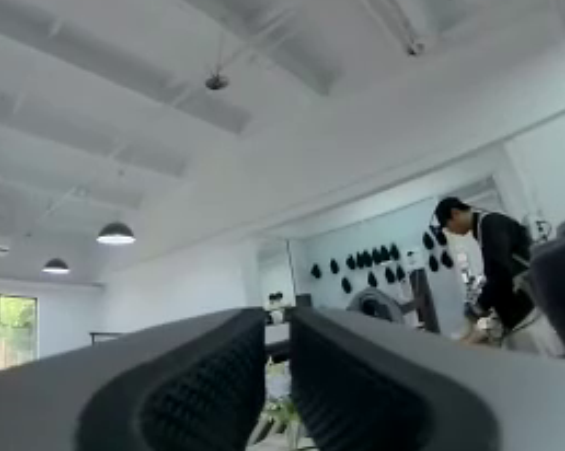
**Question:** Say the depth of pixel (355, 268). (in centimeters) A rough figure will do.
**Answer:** Around 555 centimeters.

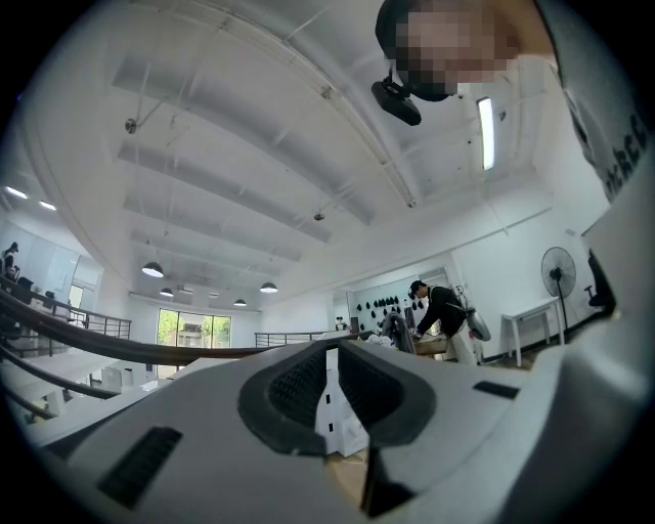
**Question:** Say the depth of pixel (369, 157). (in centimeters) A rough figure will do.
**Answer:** Around 231 centimeters.

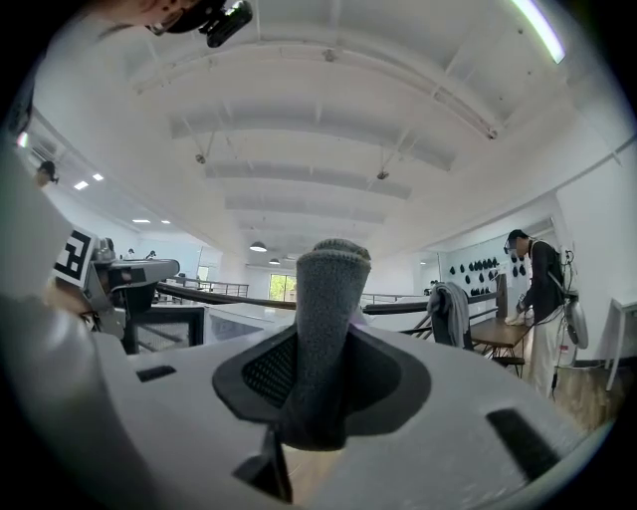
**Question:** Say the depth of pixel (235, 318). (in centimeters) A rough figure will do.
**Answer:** Around 47 centimeters.

